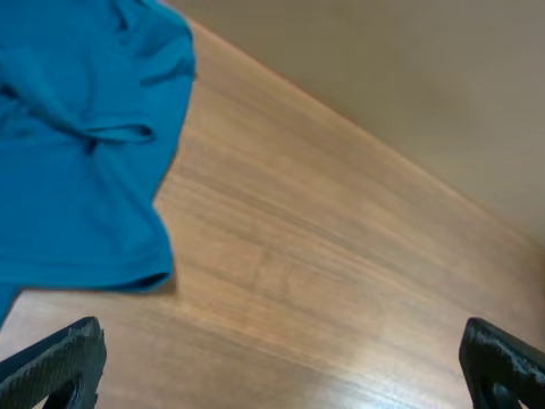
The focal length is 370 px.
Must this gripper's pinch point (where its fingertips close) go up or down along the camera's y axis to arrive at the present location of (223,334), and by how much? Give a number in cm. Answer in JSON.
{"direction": "down", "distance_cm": 8.7}

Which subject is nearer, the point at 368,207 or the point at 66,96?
the point at 66,96

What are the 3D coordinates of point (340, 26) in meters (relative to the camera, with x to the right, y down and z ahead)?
(0.087, -0.228, 0.469)

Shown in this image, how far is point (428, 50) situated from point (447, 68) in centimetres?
3.9

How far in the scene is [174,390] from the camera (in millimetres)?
302

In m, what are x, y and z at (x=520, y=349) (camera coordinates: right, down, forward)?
(0.050, 0.029, 0.072)

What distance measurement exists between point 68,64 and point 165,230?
191 mm

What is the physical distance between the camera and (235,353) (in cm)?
33.9

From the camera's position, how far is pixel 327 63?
0.517 meters

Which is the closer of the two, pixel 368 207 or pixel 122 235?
pixel 122 235

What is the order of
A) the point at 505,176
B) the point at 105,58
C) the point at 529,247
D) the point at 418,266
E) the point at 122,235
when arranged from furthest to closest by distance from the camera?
the point at 529,247, the point at 505,176, the point at 418,266, the point at 105,58, the point at 122,235

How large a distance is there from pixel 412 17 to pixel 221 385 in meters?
0.454

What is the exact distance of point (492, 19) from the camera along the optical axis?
0.415m

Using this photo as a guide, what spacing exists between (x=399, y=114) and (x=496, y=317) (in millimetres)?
352

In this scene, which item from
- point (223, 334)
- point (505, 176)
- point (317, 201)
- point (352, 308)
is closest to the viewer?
point (223, 334)

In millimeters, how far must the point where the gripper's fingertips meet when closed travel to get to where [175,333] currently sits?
256

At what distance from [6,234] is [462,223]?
2.082 ft

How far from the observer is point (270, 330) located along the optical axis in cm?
36.7

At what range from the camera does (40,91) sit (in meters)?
0.323

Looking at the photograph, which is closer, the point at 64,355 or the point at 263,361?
the point at 64,355

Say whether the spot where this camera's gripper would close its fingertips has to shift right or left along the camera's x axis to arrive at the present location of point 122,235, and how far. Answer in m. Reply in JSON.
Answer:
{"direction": "left", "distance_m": 0.130}

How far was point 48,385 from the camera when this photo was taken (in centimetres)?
7.5

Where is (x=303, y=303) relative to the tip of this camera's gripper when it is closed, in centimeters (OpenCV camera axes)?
(3.2, 7.4, 30.4)

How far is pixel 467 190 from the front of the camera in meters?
0.654

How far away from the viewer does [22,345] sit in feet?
0.881

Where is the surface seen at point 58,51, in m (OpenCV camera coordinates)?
(-0.208, -0.149, 0.364)

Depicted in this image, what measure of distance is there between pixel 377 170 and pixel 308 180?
14.5 cm
